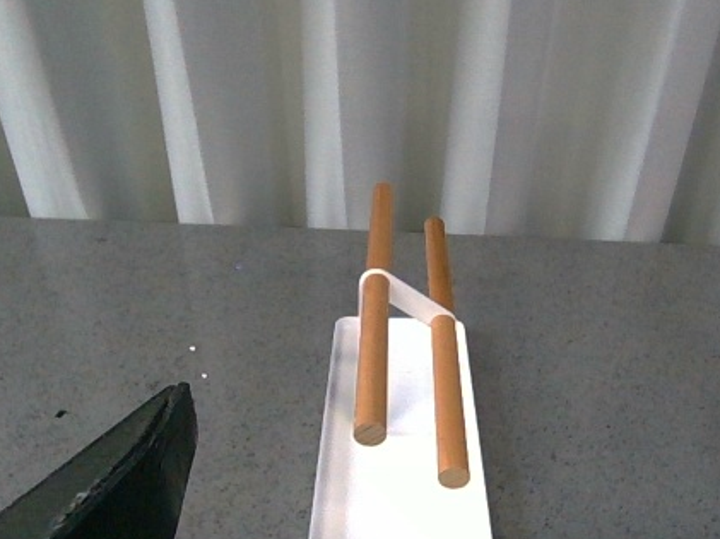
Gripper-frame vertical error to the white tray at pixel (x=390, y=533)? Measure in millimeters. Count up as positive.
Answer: -265
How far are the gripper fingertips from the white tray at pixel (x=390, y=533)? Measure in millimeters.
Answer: 328
